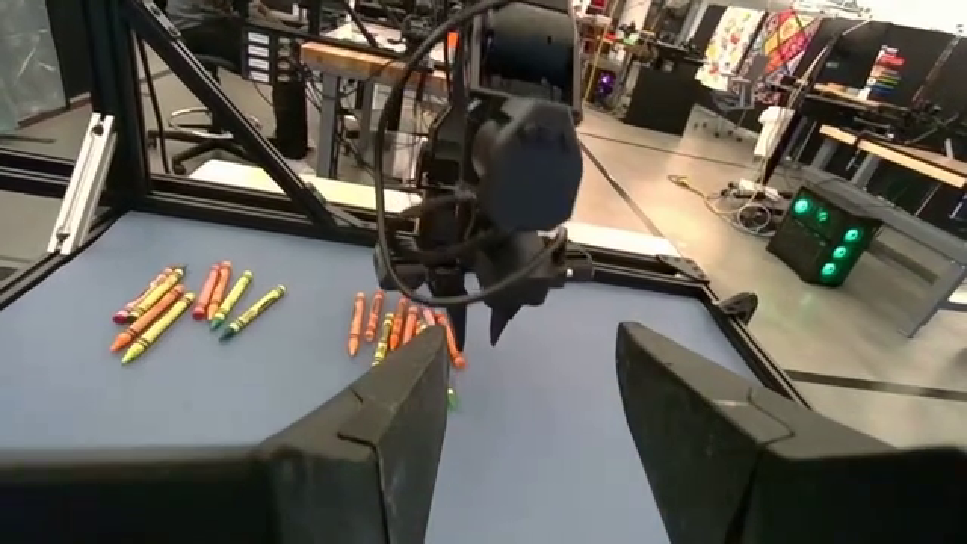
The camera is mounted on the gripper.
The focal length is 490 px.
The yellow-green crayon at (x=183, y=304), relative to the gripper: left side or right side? That's left.
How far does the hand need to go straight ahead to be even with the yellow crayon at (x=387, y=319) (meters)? 0.335 meters from the fingertips.
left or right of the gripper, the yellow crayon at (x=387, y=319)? Going by the photo, left.
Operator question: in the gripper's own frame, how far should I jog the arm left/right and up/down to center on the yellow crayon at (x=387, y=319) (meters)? The in-plane displacement from the gripper axis to the yellow crayon at (x=387, y=319) amounts to 0.103 meters to the left and 0.160 meters down.
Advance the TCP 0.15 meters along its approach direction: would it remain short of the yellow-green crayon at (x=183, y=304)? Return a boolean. true
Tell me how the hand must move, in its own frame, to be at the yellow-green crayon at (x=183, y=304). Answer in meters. Move the gripper 0.276 meters to the left, 0.127 meters down and 0.297 meters forward.
